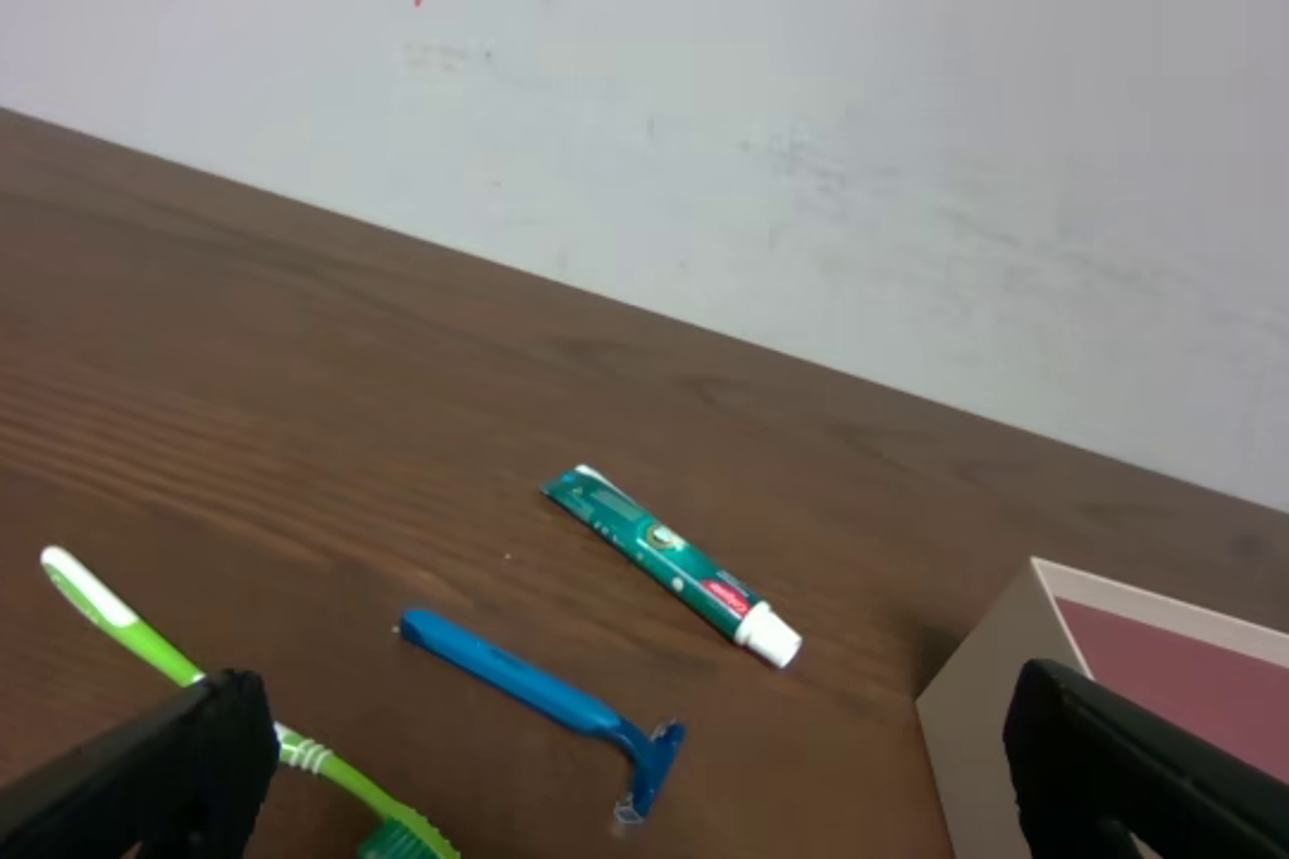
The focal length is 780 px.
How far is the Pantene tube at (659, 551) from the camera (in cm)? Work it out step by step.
Physical span ≈ 14.0 cm
Endpoints: (564, 476), (793, 655)
Apparent span = √((793 − 564)² + (655 − 476)²) = 291 px
Distance from the camera = focal length × physical span ÷ apparent span = 780 × 14.0 ÷ 291 = 37.5 cm
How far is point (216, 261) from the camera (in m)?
0.493
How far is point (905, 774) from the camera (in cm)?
31.6
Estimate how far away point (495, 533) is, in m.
0.363
